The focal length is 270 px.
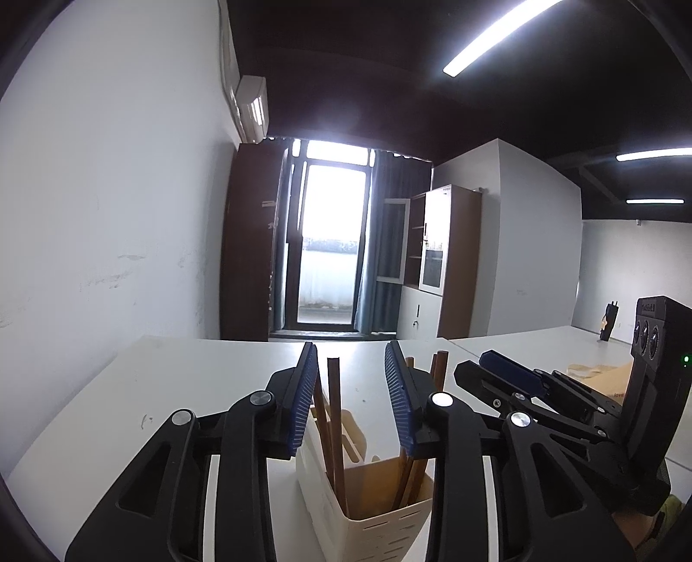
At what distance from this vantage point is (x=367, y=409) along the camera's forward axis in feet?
1.639

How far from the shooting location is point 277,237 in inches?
102.21

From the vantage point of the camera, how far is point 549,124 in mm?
1723

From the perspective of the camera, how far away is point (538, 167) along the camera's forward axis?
189.8 cm

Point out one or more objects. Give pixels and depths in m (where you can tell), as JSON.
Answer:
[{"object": "scuffed white wall", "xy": [108, 195]}, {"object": "dark brown cabinet", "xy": [249, 241], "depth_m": 1.944}, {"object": "glass balcony door", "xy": [330, 241]}, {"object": "dark ceiling", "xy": [368, 64], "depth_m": 1.620}, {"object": "wooden cupboard", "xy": [450, 259], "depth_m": 2.133}, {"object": "white desk", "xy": [206, 372], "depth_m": 0.571}]

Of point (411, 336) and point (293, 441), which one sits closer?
point (293, 441)

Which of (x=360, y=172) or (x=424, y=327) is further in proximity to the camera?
(x=360, y=172)

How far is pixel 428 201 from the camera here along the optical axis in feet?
8.022

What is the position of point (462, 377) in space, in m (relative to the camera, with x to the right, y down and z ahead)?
(0.080, 0.066, 0.172)

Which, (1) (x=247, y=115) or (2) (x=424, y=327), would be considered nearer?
(1) (x=247, y=115)

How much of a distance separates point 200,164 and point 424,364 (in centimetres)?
146.1

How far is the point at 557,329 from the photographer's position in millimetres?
1194

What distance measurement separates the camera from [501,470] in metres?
0.060

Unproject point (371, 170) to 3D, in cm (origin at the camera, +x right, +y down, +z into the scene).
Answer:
(24.2, -133.6, 287.5)

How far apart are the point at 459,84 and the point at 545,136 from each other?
1188mm

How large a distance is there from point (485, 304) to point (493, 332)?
0.810 feet

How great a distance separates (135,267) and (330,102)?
237.5cm

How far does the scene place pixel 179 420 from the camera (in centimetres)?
6.6
